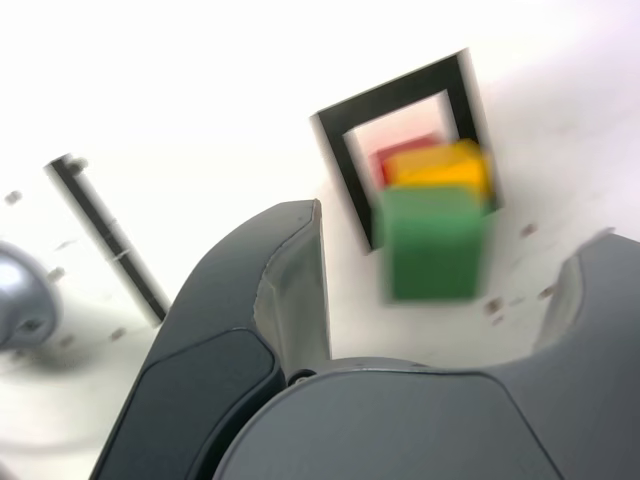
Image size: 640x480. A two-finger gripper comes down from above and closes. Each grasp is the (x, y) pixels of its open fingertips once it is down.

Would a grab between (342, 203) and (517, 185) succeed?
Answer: Yes

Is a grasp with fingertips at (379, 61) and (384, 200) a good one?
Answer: No

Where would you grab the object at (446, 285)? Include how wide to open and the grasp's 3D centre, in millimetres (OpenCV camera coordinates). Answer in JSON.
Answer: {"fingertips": [[356, 227], [489, 221]], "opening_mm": 66, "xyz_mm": [53, -8, 198]}

